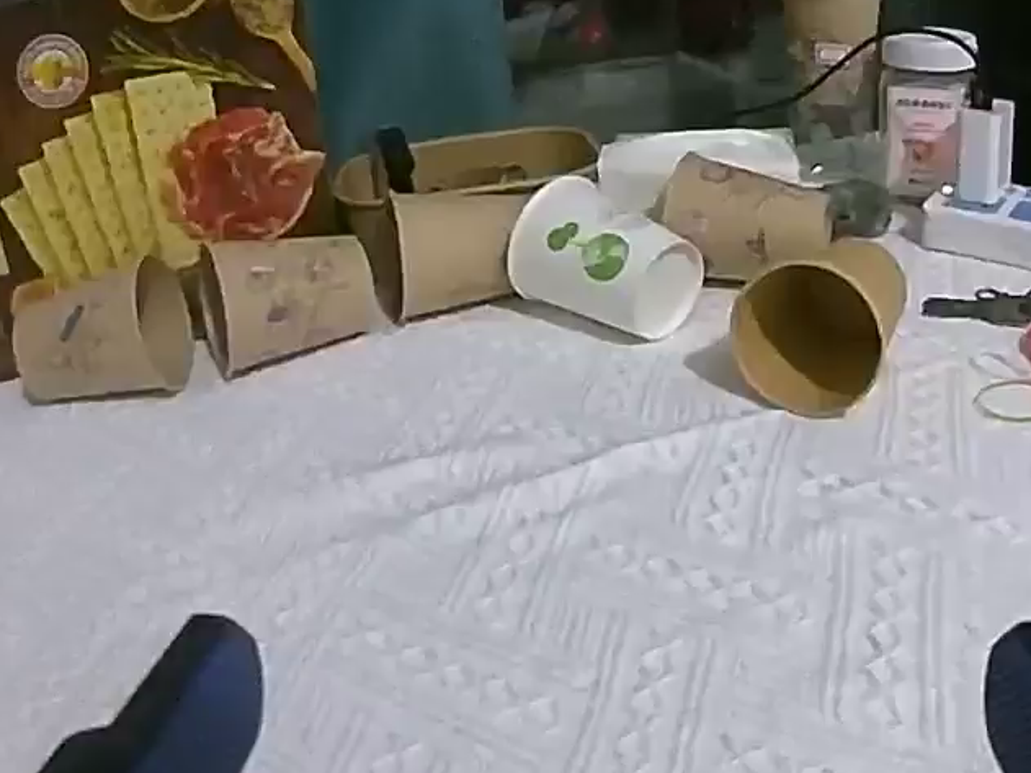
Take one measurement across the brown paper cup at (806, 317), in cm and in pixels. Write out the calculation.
Real size ~ 7.2 cm
Endpoints: (740, 293), (887, 346)
Size in the image = sqrt((887 - 740)**2 + (346 - 293)**2) = 156 px
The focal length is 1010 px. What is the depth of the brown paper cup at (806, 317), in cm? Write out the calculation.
Depth = focal length * real size / size in the image = 1010 * 7.2 / 156 = 46.6 cm
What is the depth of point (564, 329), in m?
0.541
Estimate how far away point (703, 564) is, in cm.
36.2
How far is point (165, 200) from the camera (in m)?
0.519
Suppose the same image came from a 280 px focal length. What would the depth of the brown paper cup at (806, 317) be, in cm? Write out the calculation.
Depth = focal length * real size / size in the image = 280 * 7.2 / 156 = 12.9 cm
